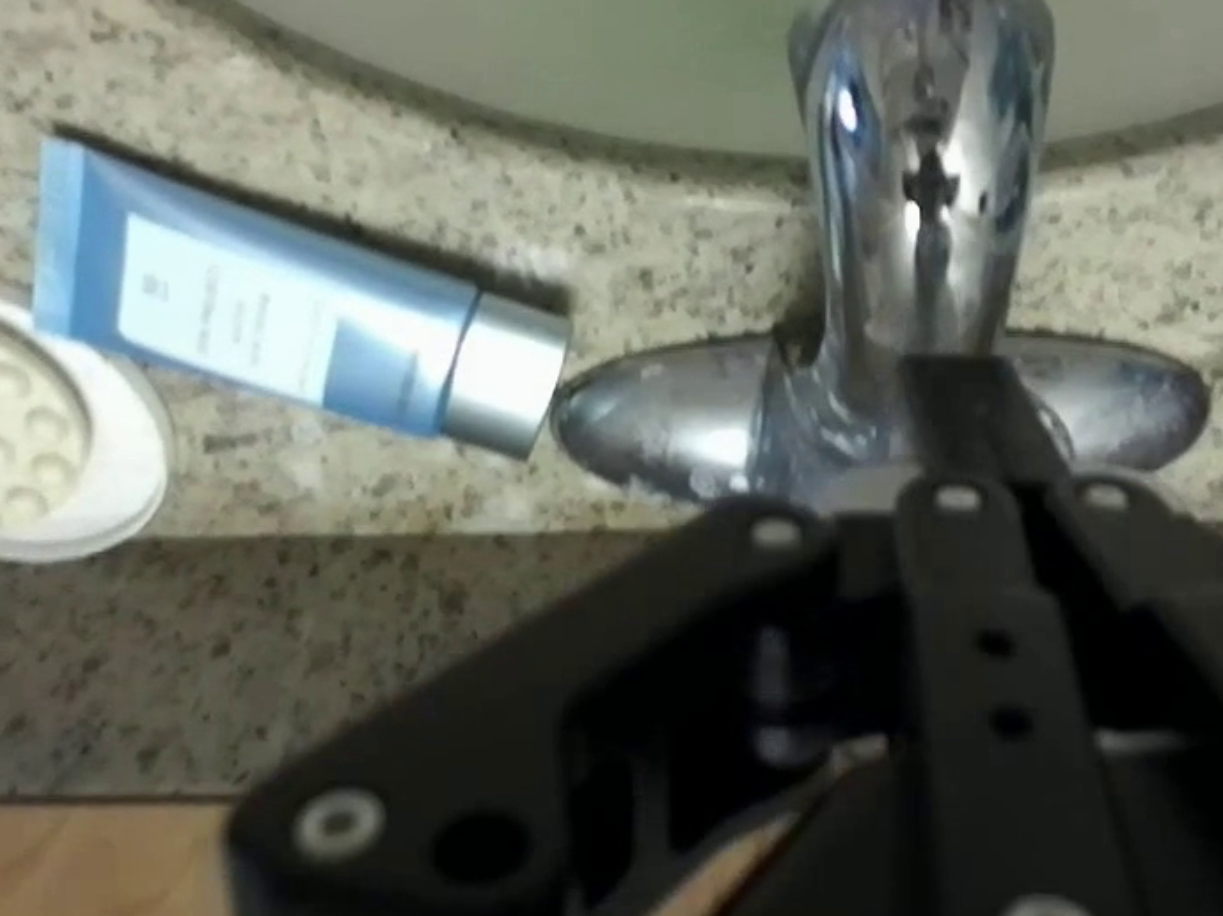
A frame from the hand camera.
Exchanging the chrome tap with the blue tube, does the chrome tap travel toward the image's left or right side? left
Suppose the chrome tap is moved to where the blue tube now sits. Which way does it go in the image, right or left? left
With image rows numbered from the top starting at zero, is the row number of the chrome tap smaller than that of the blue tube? yes
